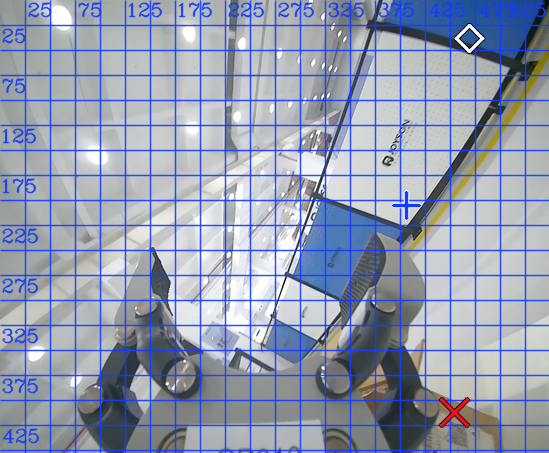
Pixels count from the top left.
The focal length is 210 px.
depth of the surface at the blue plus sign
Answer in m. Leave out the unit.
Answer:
2.0
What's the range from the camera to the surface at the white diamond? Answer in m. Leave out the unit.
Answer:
1.2
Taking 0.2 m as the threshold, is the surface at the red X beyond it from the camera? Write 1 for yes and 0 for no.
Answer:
1
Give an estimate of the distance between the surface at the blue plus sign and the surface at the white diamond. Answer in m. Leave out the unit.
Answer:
1.4
